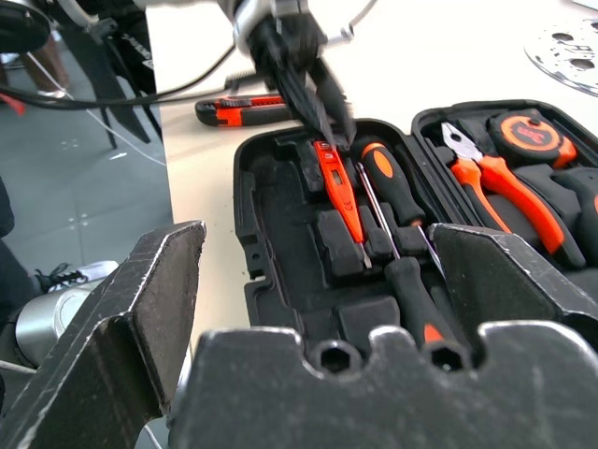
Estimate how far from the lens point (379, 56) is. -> 45.2 cm
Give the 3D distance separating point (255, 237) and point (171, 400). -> 17.3 cm
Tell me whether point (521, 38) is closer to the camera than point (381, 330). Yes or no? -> no
